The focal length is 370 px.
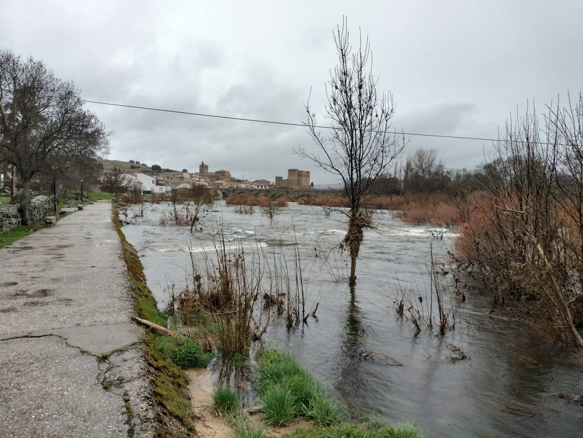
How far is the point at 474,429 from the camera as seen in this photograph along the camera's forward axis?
3893 mm

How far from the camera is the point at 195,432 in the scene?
328cm

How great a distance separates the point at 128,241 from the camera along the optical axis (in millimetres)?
16797

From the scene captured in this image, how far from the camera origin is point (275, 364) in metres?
4.81

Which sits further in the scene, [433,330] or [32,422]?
[433,330]

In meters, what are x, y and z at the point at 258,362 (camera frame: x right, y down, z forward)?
(-0.45, 1.97, 5.14)

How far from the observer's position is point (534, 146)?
6492mm

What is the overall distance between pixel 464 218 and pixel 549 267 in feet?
23.5

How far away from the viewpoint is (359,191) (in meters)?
8.85

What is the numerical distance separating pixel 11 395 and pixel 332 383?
3390mm

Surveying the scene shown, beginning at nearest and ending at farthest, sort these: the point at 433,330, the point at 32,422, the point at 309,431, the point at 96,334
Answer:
the point at 32,422 < the point at 309,431 < the point at 96,334 < the point at 433,330

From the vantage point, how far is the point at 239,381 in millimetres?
4629

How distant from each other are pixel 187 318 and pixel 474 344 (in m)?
4.80

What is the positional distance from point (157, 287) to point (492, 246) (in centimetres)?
784

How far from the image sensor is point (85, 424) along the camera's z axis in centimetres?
275

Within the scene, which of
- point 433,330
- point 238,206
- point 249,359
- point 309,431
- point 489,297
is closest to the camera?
point 309,431

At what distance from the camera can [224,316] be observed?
5.39 meters

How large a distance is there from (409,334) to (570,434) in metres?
2.84

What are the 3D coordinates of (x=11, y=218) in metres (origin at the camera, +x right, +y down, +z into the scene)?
(-10.48, -0.03, 13.92)

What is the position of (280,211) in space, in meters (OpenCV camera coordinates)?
(-1.23, -0.84, 40.88)

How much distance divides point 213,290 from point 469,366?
4.40 metres

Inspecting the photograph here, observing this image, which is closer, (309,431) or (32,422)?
(32,422)
